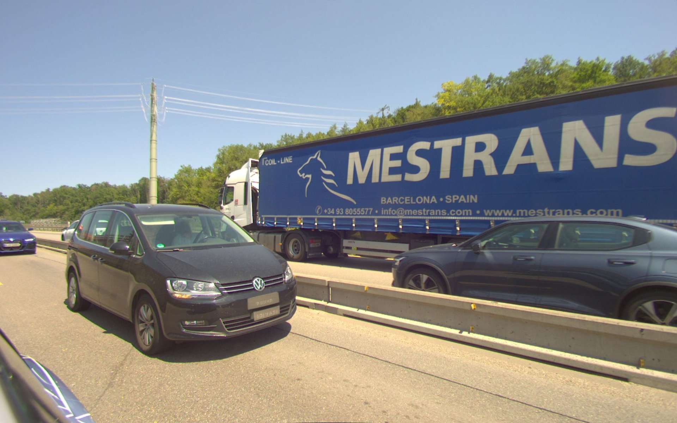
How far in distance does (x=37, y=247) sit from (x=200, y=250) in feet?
66.8

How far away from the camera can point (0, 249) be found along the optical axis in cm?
1537

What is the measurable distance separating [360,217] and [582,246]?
6.59 meters

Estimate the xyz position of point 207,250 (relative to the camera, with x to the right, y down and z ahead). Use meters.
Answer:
(-1.70, 0.53, 4.76)

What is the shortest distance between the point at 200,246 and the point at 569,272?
472 centimetres

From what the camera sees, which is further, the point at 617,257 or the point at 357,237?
the point at 357,237

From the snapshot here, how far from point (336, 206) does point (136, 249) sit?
22.5ft

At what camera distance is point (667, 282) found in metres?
3.59

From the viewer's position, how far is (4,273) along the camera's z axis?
391 inches

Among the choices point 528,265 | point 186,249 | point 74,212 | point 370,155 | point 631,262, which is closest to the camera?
point 631,262

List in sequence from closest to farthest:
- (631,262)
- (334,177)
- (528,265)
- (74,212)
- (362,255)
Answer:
(631,262), (528,265), (74,212), (334,177), (362,255)

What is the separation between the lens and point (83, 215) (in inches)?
239

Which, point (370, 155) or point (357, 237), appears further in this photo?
point (357, 237)

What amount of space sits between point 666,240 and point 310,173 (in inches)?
349

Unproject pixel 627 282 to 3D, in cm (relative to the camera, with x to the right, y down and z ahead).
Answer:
(314, 75, 376)

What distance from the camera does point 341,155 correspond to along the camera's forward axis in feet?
35.4

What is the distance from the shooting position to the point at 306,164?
11834mm

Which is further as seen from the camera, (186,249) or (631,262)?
(186,249)

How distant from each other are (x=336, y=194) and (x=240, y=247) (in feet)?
19.6

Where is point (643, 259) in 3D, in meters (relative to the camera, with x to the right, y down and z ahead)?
(3.32, 0.51, 3.77)

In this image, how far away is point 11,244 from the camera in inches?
615

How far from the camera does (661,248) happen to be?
404 cm

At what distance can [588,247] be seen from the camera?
3984 millimetres
